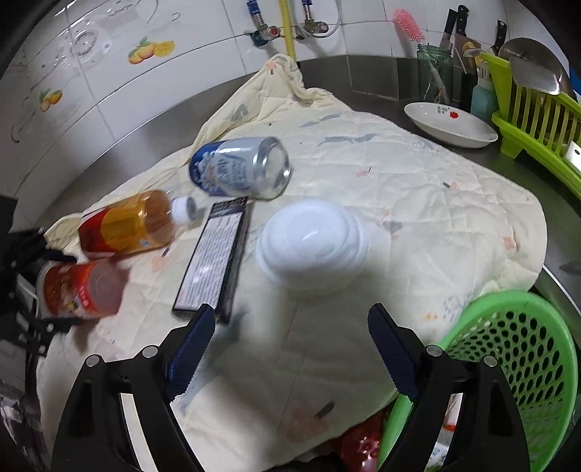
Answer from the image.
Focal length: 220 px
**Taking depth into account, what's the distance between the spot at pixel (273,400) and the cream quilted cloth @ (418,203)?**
20.4 cm.

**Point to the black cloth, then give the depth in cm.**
There isn't a black cloth in this view.

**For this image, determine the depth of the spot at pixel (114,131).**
30.9 cm.

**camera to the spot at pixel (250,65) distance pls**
38.1 cm.

